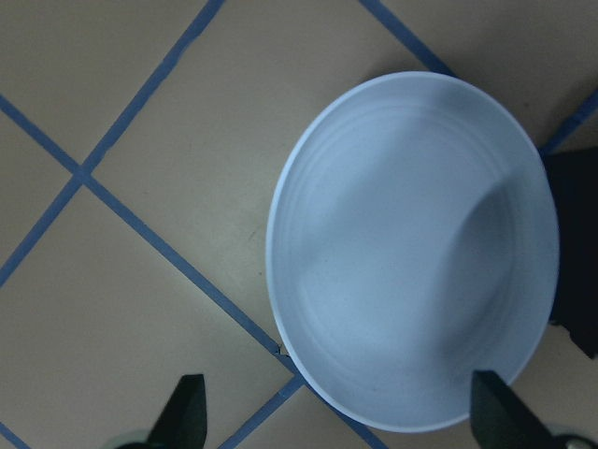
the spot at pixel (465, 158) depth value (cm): 28.6
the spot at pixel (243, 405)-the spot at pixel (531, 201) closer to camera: spot at pixel (531, 201)
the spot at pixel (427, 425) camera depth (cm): 26.3
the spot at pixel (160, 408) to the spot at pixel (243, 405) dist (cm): 7.3
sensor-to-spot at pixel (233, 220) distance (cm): 32.9
